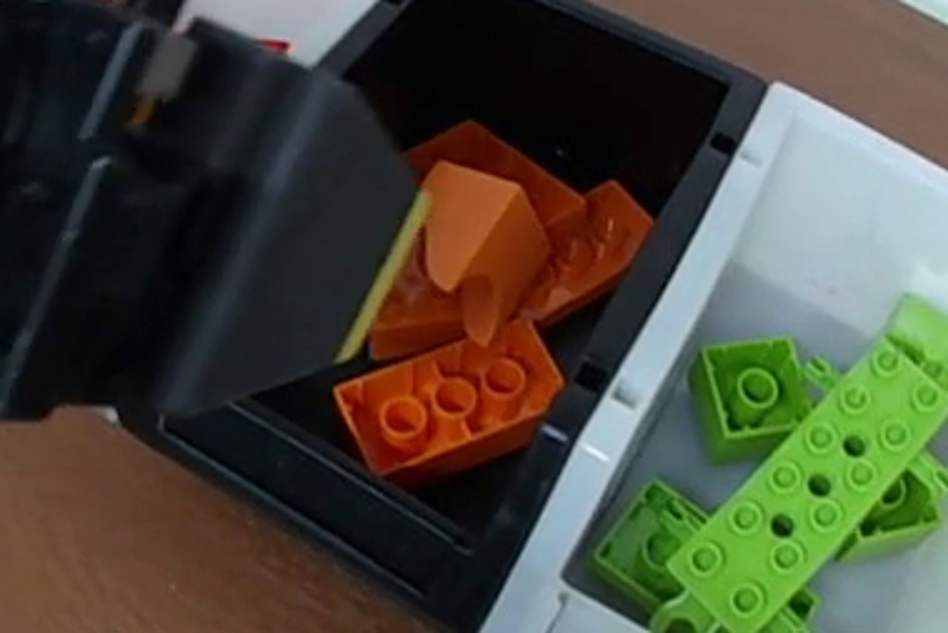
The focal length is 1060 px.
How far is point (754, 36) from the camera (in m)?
0.42
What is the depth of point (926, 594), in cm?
25.4
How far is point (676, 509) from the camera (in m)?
0.28
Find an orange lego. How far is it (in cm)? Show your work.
Pixel: (431, 416)
Edge pixels: (435, 352), (475, 465)
Apparent size = √((475 - 435)² + (465 - 352)²) = 120 px
Actual size ≈ 3.6 cm
Depth = focal length × actual size / apparent size = 1060 × 3.6 / 120 = 31.8 cm
